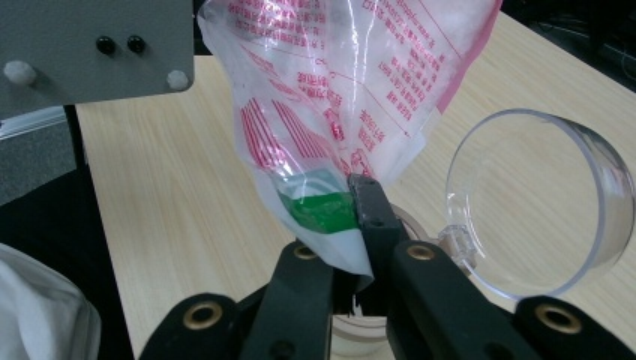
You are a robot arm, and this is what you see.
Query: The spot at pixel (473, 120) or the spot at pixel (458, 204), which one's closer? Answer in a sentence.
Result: The spot at pixel (458, 204) is closer.
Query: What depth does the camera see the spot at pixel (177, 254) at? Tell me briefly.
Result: Somewhere near 27.3 cm.
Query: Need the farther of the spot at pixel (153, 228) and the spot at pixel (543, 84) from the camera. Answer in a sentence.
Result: The farther one is the spot at pixel (543, 84).
